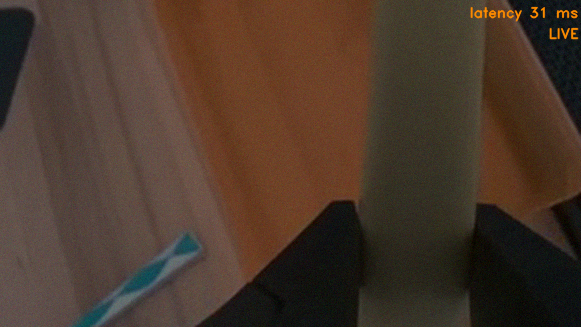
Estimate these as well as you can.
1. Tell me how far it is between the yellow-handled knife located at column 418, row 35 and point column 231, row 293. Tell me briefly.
About 31.1 cm, straight-line.
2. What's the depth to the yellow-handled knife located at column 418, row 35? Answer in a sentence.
The depth is 8.5 cm.
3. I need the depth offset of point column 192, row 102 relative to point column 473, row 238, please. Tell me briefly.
Around 31.2 cm deeper.
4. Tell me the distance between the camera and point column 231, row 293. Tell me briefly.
Close to 37.8 cm.
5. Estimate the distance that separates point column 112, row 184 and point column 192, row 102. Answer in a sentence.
That's roughly 6.8 cm.
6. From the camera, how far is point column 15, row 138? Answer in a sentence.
I'd say 40.6 cm.
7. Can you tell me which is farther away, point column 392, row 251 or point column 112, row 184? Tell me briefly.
Looks like point column 112, row 184.
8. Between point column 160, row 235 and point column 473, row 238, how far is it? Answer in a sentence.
I'd say 31.0 cm.
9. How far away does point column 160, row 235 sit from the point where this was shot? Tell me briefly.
Approximately 38.8 cm.
